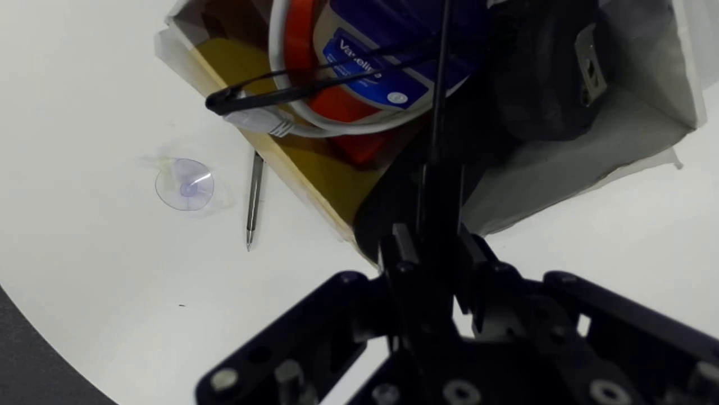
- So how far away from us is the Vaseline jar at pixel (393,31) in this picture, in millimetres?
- 153 mm
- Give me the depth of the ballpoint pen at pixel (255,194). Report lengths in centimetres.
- 33.4 cm
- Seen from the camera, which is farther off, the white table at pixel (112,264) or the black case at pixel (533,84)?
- The white table
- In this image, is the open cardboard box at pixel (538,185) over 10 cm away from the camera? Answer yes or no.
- Yes
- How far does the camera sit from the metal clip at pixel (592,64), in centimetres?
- 17.2 cm
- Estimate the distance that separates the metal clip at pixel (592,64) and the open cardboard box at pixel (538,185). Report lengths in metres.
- 0.069 m
